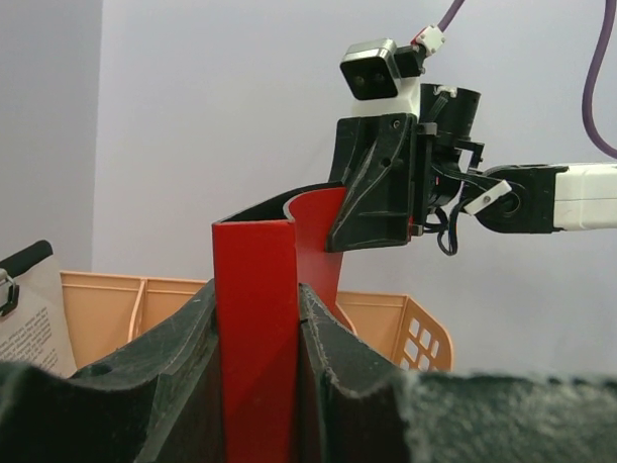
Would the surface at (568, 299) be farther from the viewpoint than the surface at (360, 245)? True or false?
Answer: True.
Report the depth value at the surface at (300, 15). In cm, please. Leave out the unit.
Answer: 58.2
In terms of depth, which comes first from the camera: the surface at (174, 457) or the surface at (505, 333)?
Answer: surface at (174, 457)
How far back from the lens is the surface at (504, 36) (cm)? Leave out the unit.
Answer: 62.0
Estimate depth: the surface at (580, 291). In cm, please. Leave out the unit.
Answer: 68.2
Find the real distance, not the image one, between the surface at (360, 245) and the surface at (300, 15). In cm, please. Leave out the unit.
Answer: 39.5
